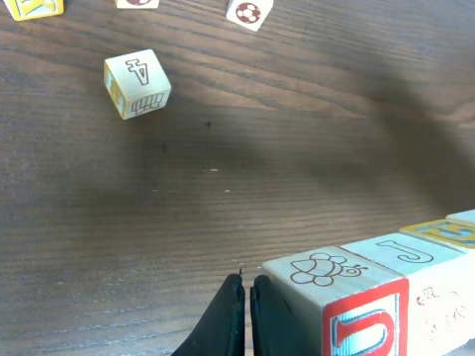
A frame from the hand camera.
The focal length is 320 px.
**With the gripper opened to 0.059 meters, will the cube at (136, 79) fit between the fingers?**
Yes

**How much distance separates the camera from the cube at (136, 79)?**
0.192 meters

